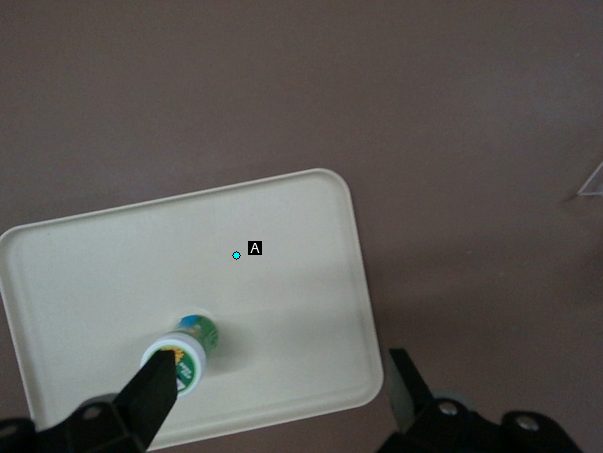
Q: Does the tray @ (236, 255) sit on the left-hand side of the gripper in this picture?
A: yes
